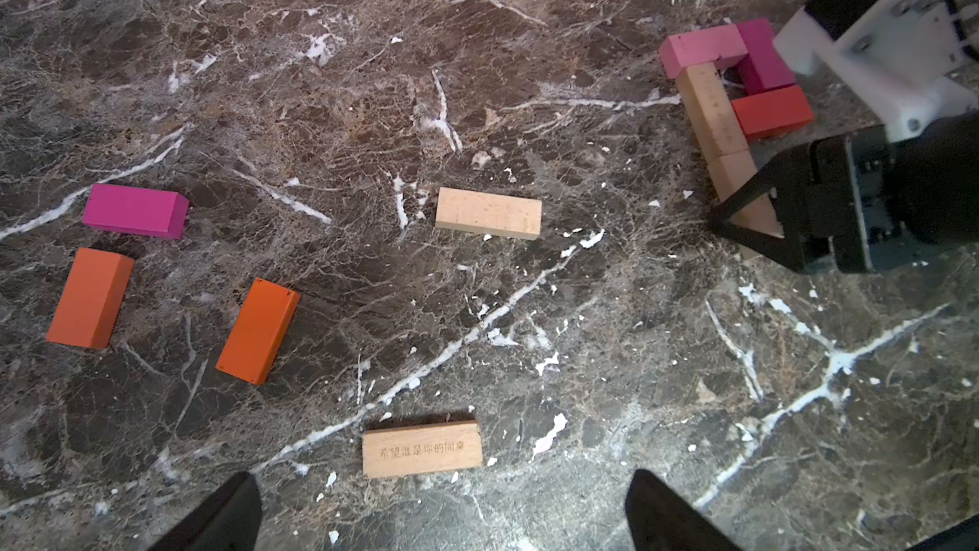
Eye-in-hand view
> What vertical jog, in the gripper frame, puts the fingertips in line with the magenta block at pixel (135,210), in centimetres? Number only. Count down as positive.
-0.8
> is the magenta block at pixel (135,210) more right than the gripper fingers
Nope
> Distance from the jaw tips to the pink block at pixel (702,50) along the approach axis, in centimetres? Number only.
28.7
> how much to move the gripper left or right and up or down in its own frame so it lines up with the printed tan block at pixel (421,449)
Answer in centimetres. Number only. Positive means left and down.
[1.1, 10.9]
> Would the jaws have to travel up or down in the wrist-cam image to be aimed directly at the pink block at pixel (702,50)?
up
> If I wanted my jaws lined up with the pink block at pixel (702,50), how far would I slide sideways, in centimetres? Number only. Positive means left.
-21.4
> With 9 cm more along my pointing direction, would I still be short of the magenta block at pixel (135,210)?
Yep
